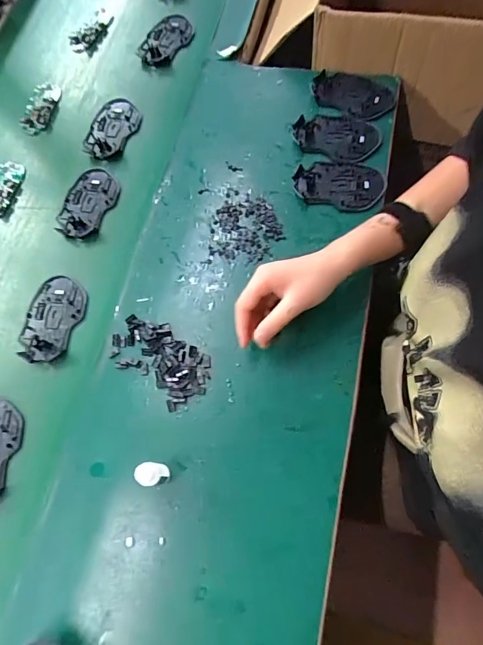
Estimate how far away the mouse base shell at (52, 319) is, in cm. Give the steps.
Endpoints: (73, 280), (30, 363)
Physical size ≈ 11.9 cm
Size in pixels = √((73 − 30)² + (363 − 280)²) = 93 px
Focal length ≈ 410 px
Distance from the camera = focal length × physical size / size in pixels = 410 × 11.9 / 93 = 52.5 cm
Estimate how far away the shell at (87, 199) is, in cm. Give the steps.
Endpoints: (108, 172), (66, 237)
Physical size ≈ 11.0 cm
Size in pixels = √((108 − 66)² + (237 − 172)²) = 77 px
Distance from the camera = focal length × physical size / size in pixels = 410 × 11.0 / 77 = 58.6 cm
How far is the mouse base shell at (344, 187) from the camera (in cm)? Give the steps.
Endpoints: (293, 181), (385, 190)
Physical size ≈ 12.2 cm
Size in pixels = √((385 − 293)² + (190 − 181)²) = 92 px
Distance from the camera = focal length × physical size / size in pixels = 410 × 12.2 / 92 = 54.4 cm
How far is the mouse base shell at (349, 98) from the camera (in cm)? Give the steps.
Endpoints: (312, 81), (394, 106)
Physical size ≈ 12.4 cm
Size in pixels = √((394 − 312)² + (106 − 81)²) = 86 px
Distance from the camera = focal length × physical size / size in pixels = 410 × 12.4 / 86 = 59.1 cm
